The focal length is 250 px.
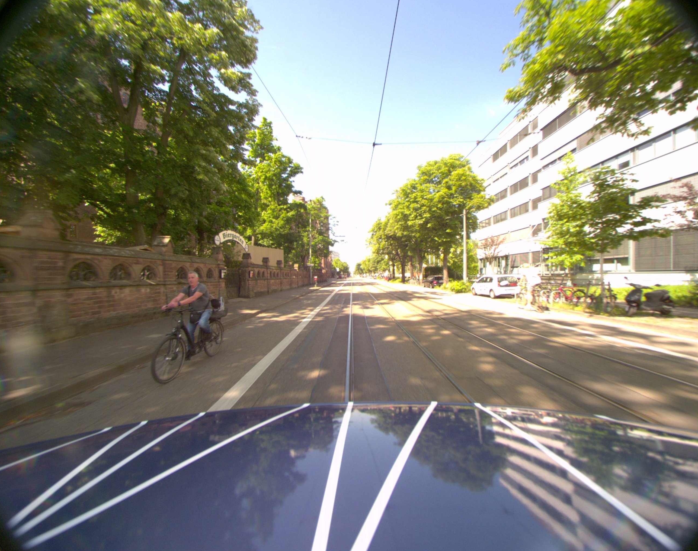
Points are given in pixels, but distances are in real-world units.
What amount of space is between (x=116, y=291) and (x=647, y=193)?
93.9 ft

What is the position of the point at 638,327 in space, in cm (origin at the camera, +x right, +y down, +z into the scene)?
(870, 156, 732)

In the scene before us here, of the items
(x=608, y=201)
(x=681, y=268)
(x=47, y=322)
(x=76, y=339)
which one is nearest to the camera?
(x=47, y=322)

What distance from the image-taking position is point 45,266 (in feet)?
17.6

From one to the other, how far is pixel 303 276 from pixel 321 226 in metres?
16.8

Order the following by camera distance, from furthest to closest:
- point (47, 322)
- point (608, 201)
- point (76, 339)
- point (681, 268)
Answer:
point (681, 268), point (608, 201), point (76, 339), point (47, 322)

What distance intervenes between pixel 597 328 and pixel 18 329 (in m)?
14.5

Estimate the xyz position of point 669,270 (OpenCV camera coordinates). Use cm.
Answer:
(1992, -31, 1513)

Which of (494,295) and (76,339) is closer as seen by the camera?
(76,339)

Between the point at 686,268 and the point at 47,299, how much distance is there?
91.8ft

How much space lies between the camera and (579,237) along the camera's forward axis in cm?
942

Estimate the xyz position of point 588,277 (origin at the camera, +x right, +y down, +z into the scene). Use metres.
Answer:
(20.00, 0.16, 20.44)

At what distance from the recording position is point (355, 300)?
52.9ft

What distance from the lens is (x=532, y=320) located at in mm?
8663

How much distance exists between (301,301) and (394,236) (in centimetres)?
2652

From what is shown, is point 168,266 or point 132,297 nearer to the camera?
point 132,297

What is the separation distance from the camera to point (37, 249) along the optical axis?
17.3 feet

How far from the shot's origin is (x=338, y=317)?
9561 millimetres

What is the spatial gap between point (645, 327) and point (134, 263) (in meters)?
15.4

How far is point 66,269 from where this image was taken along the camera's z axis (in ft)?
19.2

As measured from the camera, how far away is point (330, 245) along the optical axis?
43.6 meters

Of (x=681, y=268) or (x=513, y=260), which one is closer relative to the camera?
(x=681, y=268)

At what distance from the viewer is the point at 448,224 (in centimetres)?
2194
